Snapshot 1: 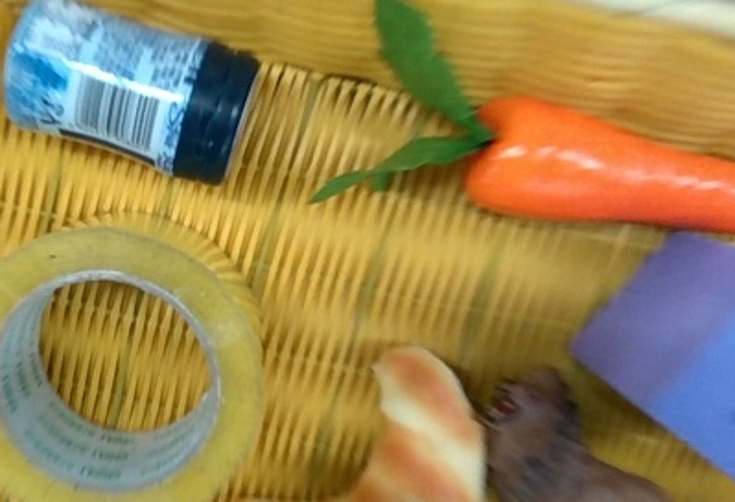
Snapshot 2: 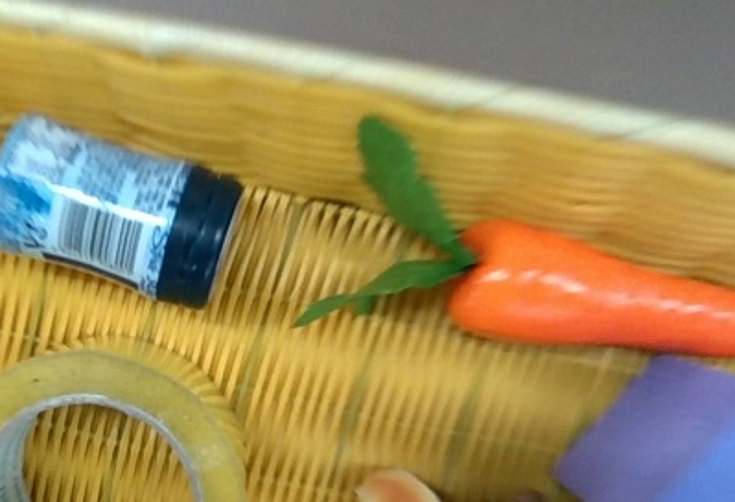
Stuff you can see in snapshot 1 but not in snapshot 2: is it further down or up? down
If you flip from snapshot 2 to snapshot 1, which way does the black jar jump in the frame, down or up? up
